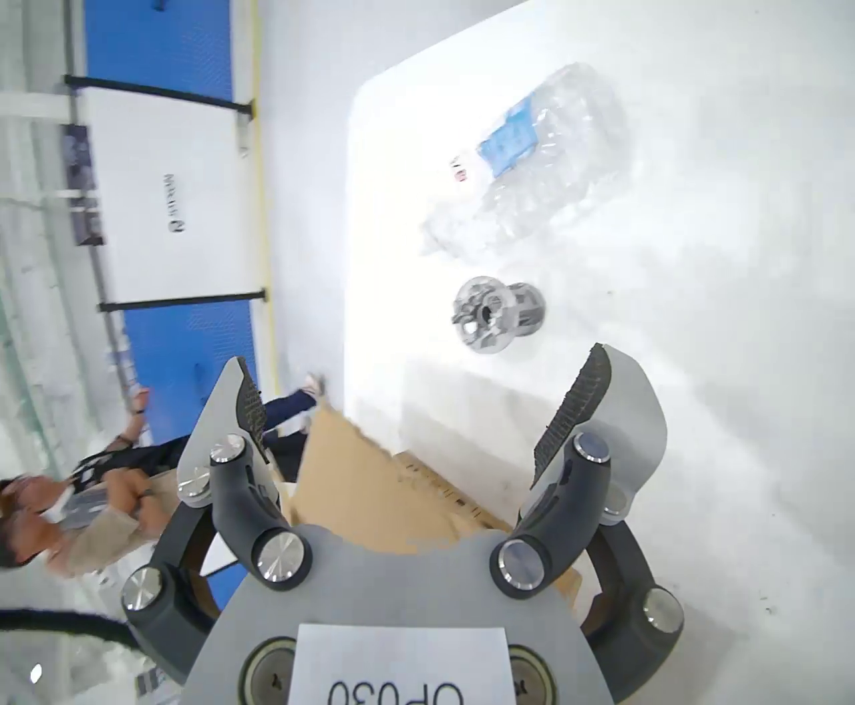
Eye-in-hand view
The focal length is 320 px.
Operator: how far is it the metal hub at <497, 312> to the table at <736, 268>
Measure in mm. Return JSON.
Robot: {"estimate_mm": 135}
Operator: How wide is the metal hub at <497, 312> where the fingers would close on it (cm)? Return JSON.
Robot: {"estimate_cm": 5.1}
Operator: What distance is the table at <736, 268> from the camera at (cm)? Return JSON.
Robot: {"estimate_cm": 15.5}
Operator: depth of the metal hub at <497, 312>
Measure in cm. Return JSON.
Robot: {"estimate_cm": 21.9}
